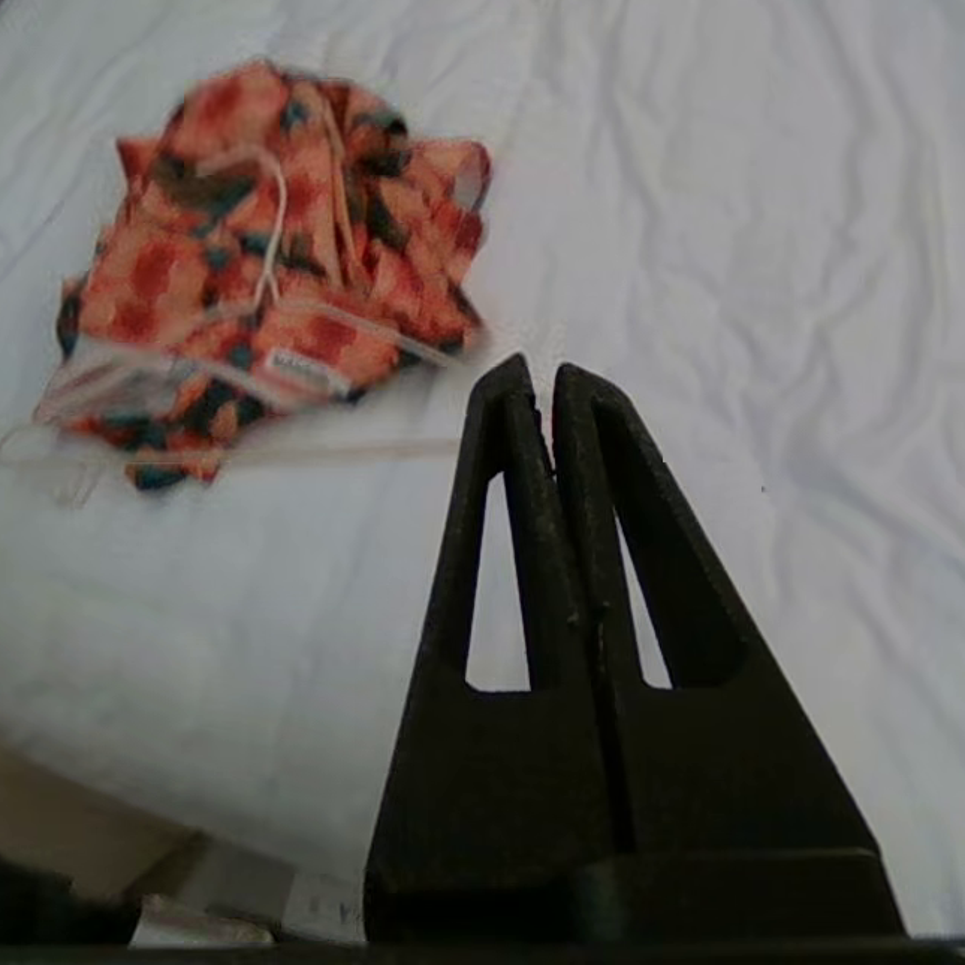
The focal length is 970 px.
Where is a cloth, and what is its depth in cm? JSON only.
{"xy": [202, 356], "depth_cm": 67.8}
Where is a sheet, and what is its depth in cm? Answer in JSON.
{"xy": [953, 199], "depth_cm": 65.5}
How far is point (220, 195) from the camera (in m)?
0.724
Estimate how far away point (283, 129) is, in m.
0.719
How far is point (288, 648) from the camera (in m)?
0.629
